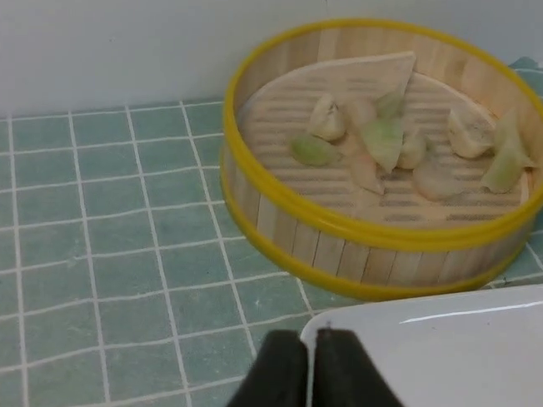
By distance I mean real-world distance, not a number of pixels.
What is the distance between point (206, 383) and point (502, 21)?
18.13 inches

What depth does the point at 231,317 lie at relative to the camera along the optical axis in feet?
1.696

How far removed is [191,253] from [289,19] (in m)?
0.230

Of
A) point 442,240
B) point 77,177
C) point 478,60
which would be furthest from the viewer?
point 478,60

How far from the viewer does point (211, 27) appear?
2.069 ft

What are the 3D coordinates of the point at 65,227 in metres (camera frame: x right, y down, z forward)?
(-0.151, 0.018, 0.558)

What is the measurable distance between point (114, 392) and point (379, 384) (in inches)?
15.81

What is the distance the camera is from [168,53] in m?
0.638

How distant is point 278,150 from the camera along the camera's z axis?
1.951ft

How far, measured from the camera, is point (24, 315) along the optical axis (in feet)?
1.649

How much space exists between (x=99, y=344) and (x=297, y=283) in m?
0.144

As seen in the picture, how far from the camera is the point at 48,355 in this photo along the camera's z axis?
483 millimetres

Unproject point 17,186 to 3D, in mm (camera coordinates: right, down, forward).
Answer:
(-194, -13, 582)

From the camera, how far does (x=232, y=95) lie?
1.889ft

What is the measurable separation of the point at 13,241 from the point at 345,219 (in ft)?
0.782

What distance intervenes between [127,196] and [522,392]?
1.048 ft

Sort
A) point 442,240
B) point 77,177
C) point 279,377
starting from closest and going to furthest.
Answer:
point 279,377 → point 442,240 → point 77,177

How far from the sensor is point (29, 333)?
19.45 inches

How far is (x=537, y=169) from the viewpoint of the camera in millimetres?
578

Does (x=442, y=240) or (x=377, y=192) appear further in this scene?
(x=377, y=192)

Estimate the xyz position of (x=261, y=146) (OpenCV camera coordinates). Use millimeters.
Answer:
(-8, -45, 597)

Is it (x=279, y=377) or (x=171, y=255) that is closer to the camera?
(x=279, y=377)

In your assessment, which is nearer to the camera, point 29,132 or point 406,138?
point 406,138
